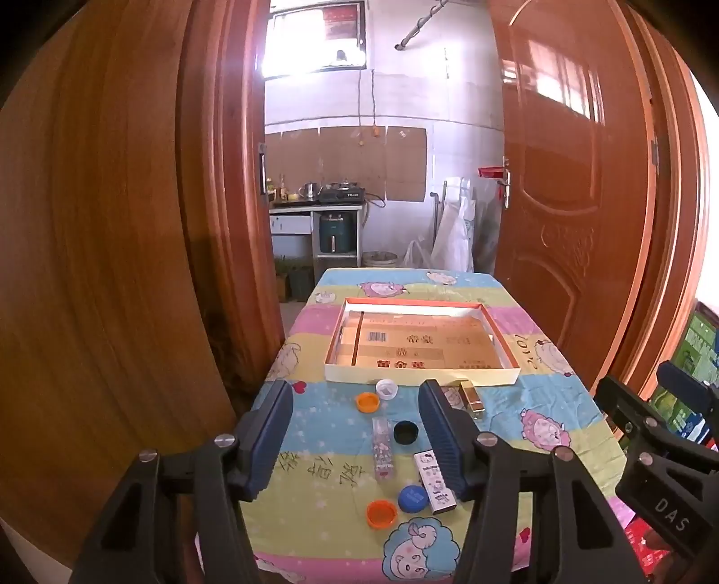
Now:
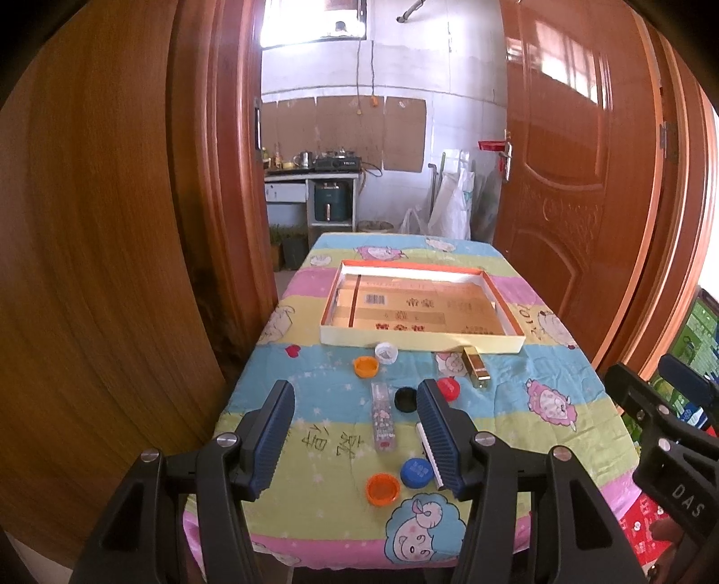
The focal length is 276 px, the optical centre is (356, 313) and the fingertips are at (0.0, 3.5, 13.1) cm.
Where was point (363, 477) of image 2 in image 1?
[364, 503]
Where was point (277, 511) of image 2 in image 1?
[285, 532]
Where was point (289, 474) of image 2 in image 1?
[295, 498]
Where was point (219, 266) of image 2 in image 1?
[229, 306]
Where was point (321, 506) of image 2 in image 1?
[325, 529]
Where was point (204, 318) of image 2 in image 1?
[216, 356]
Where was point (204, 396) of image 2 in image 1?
[213, 425]
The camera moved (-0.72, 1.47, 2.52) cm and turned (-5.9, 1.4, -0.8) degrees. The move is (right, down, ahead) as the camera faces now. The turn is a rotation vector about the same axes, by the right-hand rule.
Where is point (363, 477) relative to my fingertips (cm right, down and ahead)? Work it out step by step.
In image 1: (364, 503)
Lens distortion: too large to triangulate
Estimated depth ≈ 22.4 cm
Right of the camera ≈ 0.6 cm
Down from the camera ≈ 15.2 cm
From the fingertips = (right, down, depth) − fingertips = (0.6, 15.2, 22.4) − (0.0, 3.5, 13.1) = (0.6, 11.7, 9.3) cm
Between the fingers? no
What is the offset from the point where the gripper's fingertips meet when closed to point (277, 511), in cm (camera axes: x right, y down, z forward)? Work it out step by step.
In image 1: (285, 532)
Lens distortion: too large to triangulate
Estimated depth ≈ 19.0 cm
Right of the camera ≈ -7.0 cm
Down from the camera ≈ 17.4 cm
From the fingertips = (right, down, depth) − fingertips = (-7.0, 17.4, 19.0) − (0.0, 3.5, 13.1) = (-7.0, 13.9, 5.9) cm
Between the fingers? no
